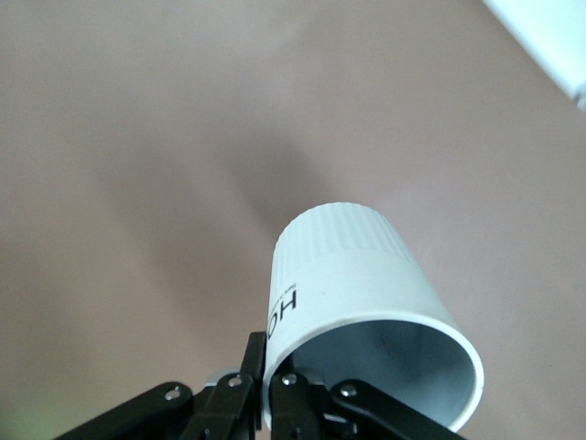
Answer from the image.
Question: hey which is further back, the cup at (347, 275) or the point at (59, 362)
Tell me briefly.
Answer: The point at (59, 362), by depth.

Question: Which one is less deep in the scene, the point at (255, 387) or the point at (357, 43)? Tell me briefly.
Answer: The point at (255, 387), I think.

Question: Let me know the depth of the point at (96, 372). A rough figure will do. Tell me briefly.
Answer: 0.60 m.

